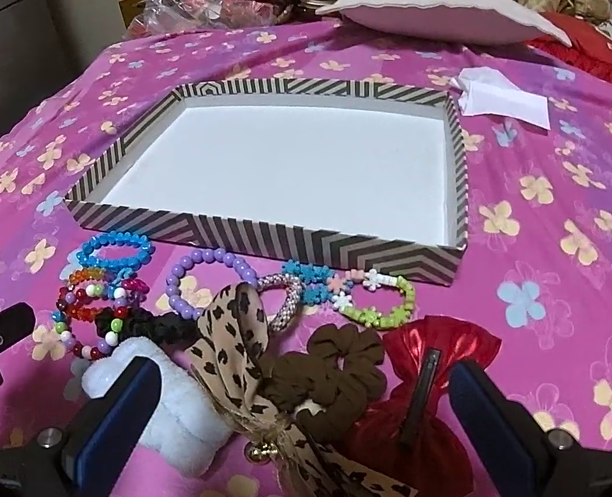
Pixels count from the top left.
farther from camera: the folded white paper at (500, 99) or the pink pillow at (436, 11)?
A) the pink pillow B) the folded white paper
A

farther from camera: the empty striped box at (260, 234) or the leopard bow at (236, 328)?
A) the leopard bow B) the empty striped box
B

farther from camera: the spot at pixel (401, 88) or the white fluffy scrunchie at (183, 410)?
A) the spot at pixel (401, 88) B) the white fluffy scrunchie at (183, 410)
A

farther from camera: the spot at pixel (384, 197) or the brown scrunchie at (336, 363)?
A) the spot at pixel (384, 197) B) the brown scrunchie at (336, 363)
A

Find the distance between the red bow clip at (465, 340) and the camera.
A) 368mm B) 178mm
B

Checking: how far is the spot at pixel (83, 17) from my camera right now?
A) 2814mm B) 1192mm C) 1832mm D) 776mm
B

